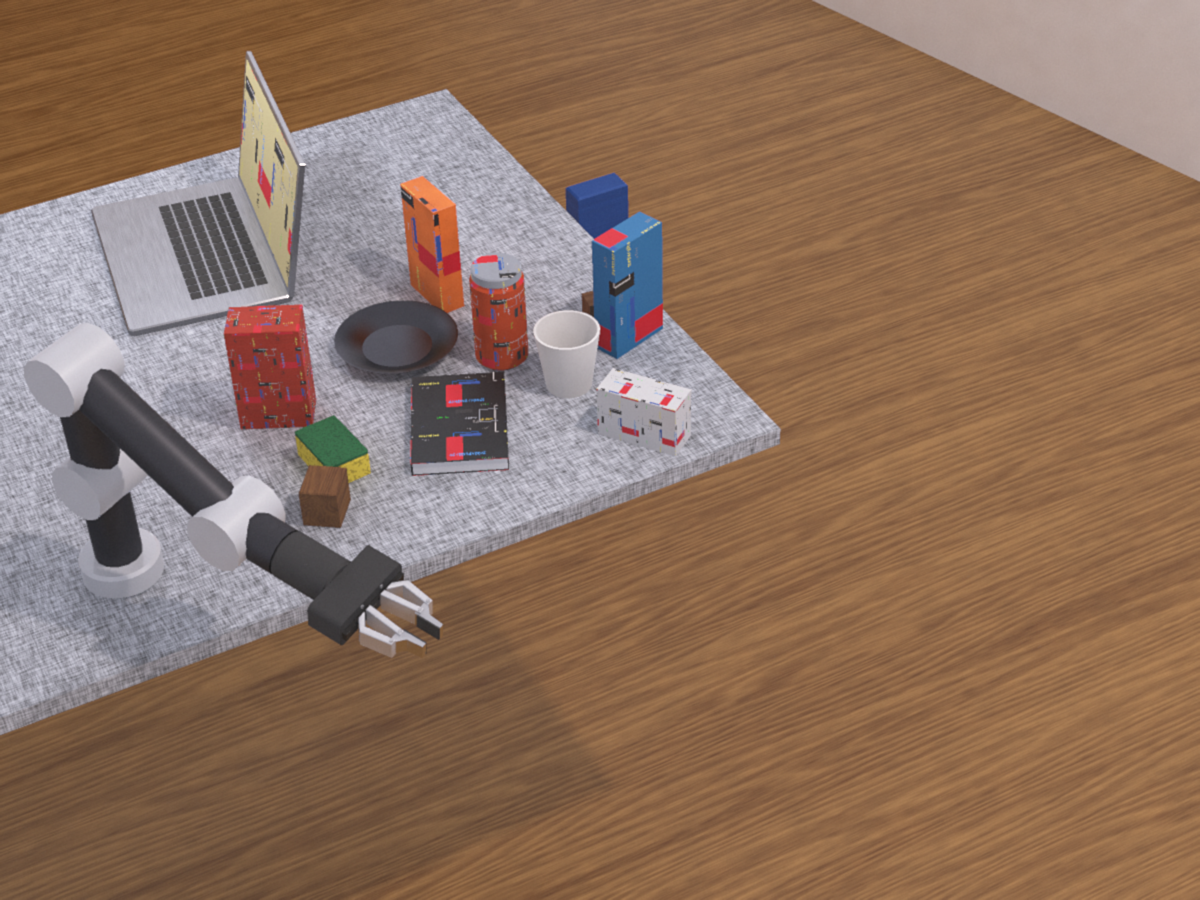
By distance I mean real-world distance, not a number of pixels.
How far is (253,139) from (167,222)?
18.2cm

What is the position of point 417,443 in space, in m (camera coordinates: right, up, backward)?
(-0.235, 0.008, -2.586)

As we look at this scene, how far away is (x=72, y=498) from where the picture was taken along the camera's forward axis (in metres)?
2.326

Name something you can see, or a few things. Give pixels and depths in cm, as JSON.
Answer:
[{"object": "box", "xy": [432, 244], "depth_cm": 277.2}, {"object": "block", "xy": [324, 496], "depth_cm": 246.1}]

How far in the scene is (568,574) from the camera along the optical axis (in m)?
3.788

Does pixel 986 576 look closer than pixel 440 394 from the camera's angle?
No

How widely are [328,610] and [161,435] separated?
279 mm

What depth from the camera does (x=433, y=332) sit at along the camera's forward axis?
279.5cm

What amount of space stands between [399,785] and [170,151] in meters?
2.213

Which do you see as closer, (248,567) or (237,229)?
(248,567)

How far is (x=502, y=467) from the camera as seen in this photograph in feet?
8.434

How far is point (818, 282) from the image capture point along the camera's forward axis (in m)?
4.507

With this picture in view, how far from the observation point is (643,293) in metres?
2.726

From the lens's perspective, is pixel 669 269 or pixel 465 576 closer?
pixel 465 576

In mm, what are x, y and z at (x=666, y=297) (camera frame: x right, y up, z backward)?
(148, 339, -4477)

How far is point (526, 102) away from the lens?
5.163 metres

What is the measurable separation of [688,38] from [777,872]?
9.224 feet

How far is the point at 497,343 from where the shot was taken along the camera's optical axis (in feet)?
8.854
